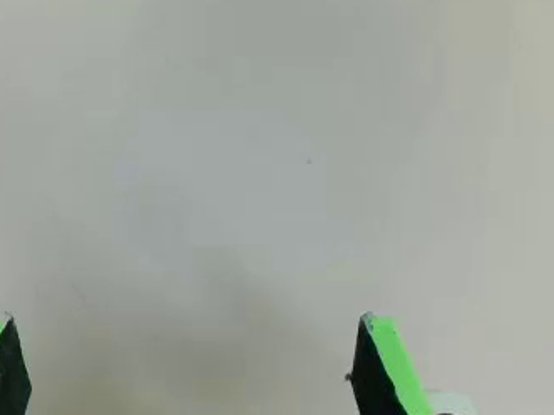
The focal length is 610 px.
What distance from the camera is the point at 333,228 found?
0.27 meters

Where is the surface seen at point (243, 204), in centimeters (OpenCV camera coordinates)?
(-1.4, -0.1, 26.2)

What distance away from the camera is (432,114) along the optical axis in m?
0.29

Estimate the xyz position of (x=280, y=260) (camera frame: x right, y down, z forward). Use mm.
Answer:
(2, 23, 264)

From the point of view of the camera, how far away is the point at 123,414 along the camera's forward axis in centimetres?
23.9

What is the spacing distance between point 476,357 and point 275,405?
0.344 feet

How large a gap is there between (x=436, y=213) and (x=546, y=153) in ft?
0.27

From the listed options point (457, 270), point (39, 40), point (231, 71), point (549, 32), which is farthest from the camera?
point (549, 32)

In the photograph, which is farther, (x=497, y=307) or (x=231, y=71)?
(x=497, y=307)

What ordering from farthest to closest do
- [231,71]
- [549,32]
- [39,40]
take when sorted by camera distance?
1. [549,32]
2. [231,71]
3. [39,40]

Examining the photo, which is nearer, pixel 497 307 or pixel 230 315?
pixel 230 315

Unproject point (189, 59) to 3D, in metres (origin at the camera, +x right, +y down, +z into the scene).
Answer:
(-0.038, -0.065, 0.260)

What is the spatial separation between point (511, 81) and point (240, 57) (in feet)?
0.49

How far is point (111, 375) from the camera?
0.24 metres

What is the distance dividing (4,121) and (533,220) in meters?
0.26

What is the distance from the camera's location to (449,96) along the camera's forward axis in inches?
11.69

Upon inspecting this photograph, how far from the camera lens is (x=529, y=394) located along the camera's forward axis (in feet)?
0.97

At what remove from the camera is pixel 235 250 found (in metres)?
0.26

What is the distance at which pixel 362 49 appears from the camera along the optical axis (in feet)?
0.94

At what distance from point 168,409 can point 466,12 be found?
0.807 feet

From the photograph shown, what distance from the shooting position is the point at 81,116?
0.24 m

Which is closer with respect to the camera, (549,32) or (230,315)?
(230,315)

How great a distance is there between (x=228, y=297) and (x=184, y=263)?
2.3 cm
